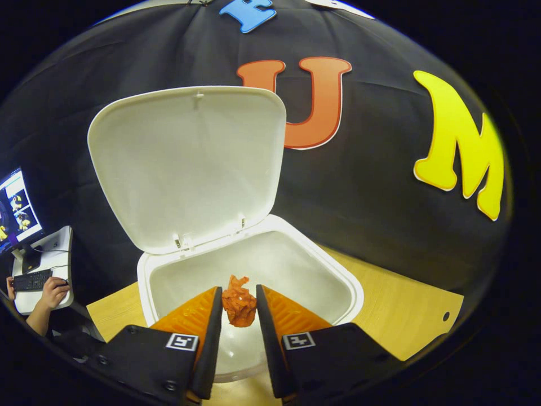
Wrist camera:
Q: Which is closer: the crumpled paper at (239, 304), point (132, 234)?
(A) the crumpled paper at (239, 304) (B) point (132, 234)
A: (A)
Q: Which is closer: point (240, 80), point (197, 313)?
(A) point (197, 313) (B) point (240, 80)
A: (A)
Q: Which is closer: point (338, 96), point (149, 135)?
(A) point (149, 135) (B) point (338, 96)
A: (A)
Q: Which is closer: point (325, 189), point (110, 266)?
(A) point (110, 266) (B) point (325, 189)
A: (B)
